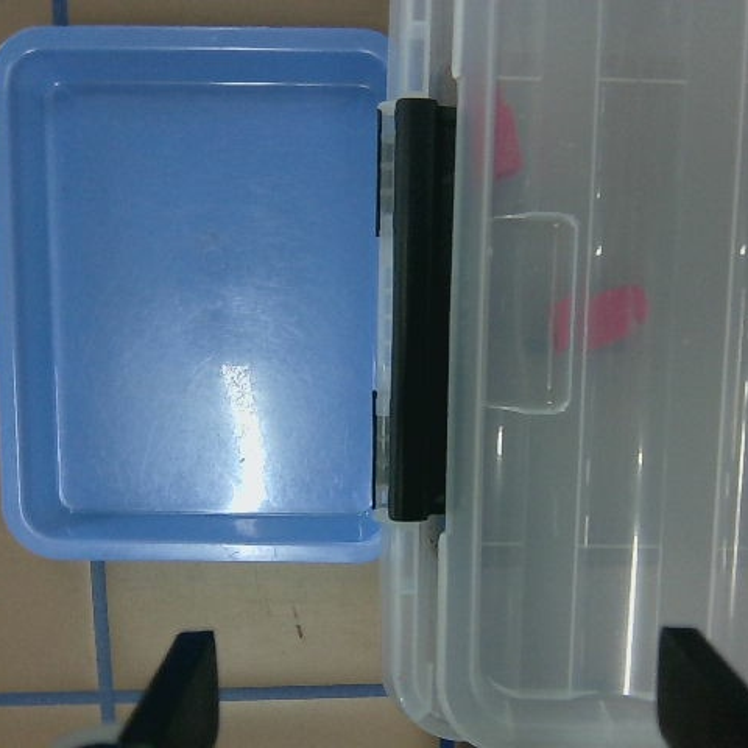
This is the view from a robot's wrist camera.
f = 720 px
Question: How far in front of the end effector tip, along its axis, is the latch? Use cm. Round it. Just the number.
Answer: 15

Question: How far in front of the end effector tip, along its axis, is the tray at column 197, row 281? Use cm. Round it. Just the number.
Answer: 33

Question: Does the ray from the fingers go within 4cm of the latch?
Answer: Nope.

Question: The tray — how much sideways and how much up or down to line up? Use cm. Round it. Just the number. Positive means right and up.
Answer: (-14, 9)

